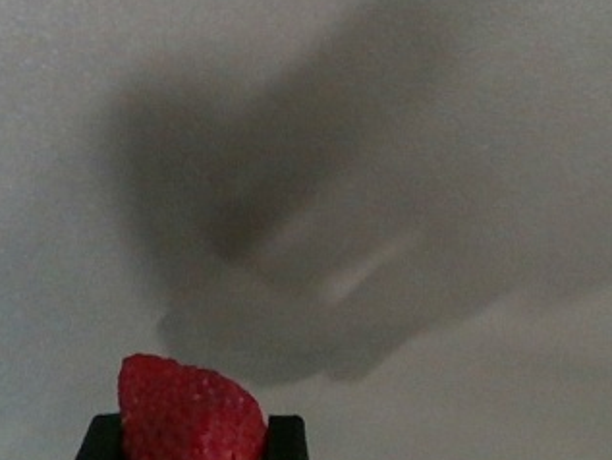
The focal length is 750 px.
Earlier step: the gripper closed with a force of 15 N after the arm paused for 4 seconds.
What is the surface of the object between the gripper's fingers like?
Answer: It is bumpy and dimpled, with small pits all over it.
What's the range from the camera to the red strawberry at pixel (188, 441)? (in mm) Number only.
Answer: 143
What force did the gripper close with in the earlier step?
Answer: The gripper closed with a force of 15 N.
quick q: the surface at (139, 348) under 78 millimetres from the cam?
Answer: no
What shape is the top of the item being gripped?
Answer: Rounded and uneven, sloping down to the right
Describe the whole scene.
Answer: A red strawberry sits between two black gripper fingers at the bottom left of the view. Behind it is a plain greyish surface with a large, soft-edged dark shadow across it. Nothing else stands out on the surface.
